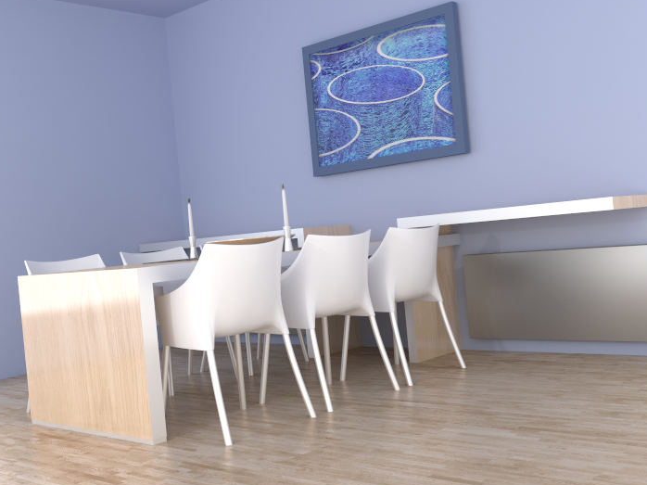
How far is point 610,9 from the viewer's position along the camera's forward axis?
4.30 metres

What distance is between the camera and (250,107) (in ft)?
20.4

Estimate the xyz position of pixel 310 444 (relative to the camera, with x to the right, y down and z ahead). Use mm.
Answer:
(-50, 762, 3098)

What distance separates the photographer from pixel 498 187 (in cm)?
482

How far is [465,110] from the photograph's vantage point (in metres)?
4.91

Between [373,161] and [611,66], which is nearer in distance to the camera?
[611,66]

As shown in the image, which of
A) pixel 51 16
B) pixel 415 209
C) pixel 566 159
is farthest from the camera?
pixel 51 16

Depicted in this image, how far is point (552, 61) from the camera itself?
4537 mm

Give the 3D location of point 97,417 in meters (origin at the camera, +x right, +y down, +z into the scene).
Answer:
(-0.98, 0.76, 3.59)

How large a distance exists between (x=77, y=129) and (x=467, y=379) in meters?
3.66

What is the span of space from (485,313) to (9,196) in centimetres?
337

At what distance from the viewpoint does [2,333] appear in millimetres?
5683

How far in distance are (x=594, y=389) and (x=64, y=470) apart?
2.22 metres

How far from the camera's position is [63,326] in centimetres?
374

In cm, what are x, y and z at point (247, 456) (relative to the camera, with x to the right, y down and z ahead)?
(-28, 78, 301)

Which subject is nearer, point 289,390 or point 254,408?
point 254,408

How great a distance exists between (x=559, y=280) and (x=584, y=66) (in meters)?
1.17

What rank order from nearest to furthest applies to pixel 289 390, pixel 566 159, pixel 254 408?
pixel 254 408
pixel 289 390
pixel 566 159

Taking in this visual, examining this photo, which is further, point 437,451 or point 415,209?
point 415,209

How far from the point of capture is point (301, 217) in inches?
234

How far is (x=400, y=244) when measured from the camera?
4.17 m

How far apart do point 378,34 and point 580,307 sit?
214 cm

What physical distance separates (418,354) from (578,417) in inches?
66.0
